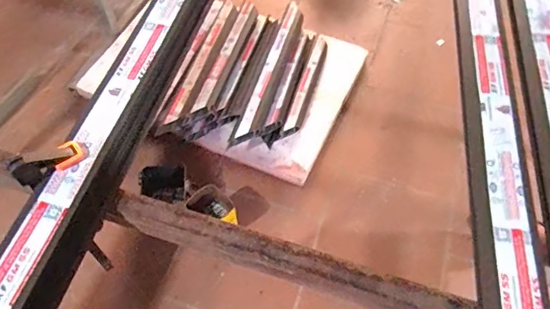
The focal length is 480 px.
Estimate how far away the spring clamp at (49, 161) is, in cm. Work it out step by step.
Endpoints: (0, 165), (89, 153)
Physical size: about 11.9 cm
Size in the image = sqrt((89 - 0)^2 + (165 - 153)^2) = 90 px
Depth = focal length * physical size / size in the image = 480 * 11.9 / 90 = 63.5 cm
